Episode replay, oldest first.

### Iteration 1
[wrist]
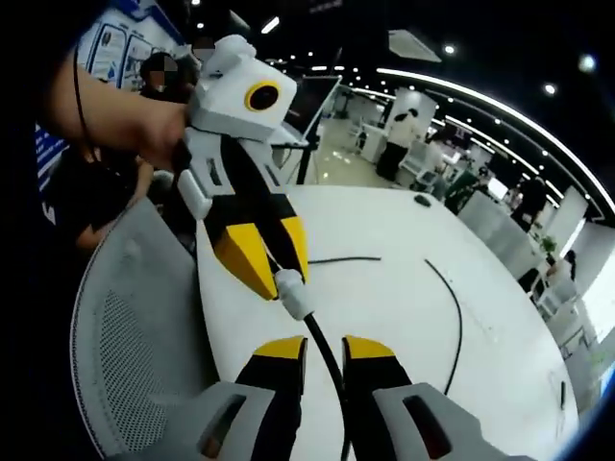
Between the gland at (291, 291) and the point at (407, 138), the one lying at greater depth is the point at (407, 138).
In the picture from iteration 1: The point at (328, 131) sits 4.68m from the camera.

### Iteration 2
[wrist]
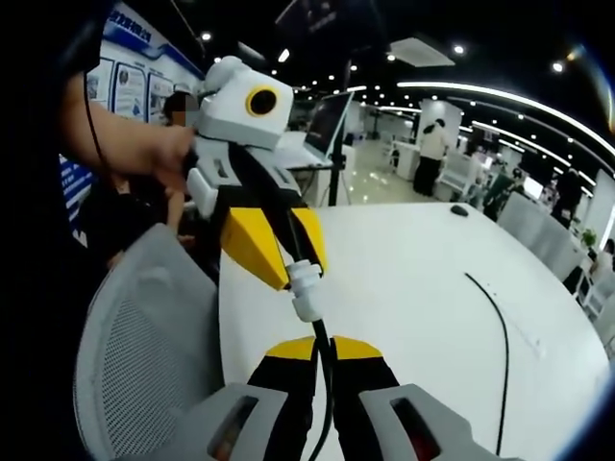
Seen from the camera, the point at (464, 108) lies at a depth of 3.81m.
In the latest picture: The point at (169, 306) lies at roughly 0.21m from the camera.
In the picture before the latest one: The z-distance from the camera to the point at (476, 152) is 3.79m.
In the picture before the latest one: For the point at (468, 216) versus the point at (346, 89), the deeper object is the point at (346, 89).
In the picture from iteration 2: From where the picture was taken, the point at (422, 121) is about 4.62m away.
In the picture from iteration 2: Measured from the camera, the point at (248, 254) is 0.10m away.
